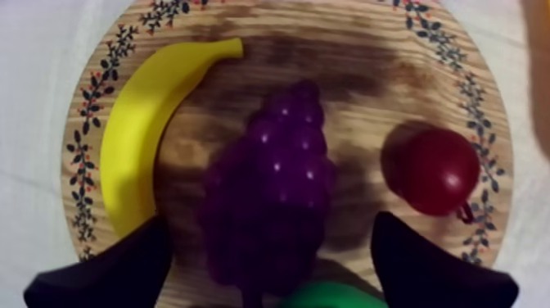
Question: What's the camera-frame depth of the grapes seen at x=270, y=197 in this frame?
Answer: 139 mm

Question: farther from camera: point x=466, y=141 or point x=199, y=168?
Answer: Point x=199, y=168

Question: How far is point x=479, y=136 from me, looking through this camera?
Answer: 172 mm

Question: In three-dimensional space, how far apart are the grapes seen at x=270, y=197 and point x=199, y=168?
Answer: 67 mm

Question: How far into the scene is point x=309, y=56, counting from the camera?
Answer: 180 mm

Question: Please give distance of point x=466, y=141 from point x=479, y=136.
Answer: 37 mm

